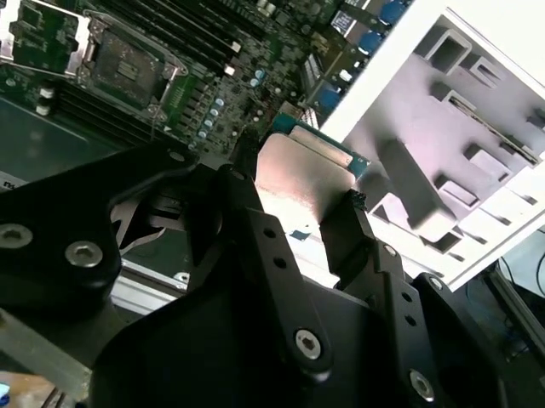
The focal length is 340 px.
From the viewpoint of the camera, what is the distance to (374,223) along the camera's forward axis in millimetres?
460

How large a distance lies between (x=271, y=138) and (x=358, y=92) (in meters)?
0.09

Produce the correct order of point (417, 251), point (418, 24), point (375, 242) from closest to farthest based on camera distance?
point (375, 242) < point (418, 24) < point (417, 251)

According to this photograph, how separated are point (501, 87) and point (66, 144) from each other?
1.501 feet

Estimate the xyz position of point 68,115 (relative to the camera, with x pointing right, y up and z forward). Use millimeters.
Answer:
(-215, 93, 355)

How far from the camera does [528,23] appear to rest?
0.32 meters

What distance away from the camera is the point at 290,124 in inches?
5.20

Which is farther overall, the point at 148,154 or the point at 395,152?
the point at 395,152

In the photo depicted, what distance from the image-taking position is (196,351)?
6.0 centimetres

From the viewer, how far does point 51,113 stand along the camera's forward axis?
34.6 cm

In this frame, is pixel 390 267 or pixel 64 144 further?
pixel 64 144

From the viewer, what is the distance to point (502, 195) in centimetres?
42.9

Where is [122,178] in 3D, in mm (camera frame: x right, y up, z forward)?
(-38, 6, 87)

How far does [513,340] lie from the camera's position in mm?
2001

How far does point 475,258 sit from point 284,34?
41.4 centimetres

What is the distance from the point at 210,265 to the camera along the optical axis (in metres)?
0.09

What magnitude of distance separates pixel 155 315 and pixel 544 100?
44.5cm

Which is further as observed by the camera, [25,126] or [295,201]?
[25,126]

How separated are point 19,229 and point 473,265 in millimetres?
568

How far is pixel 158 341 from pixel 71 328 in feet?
0.05

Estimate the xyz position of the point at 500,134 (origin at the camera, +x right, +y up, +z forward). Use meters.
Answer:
(0.235, 0.070, 0.343)

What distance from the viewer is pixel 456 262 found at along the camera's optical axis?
49.6 centimetres

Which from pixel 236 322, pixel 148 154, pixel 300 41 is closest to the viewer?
pixel 236 322
